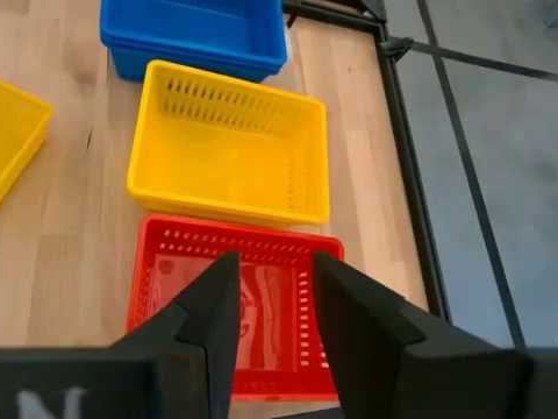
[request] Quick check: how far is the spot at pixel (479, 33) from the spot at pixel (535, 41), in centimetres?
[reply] 49.4 cm
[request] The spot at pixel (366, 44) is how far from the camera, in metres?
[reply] 0.715 m.
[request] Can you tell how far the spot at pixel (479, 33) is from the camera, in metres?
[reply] It's 2.402 m away.
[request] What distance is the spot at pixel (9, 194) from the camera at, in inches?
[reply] 15.6 in from the camera.
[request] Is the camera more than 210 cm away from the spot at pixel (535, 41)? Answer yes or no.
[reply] yes
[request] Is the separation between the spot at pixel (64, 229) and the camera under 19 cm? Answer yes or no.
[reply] no
